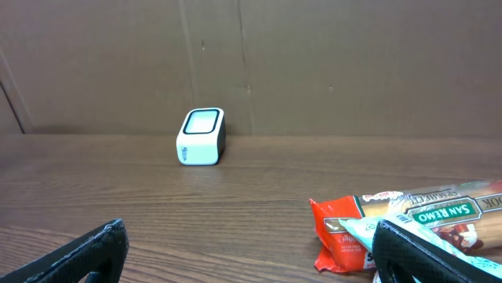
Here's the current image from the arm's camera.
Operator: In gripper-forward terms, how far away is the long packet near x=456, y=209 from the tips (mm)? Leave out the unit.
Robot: 160
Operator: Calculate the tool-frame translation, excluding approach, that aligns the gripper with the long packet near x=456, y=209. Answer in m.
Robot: 0.236 to the right / 0.120 down
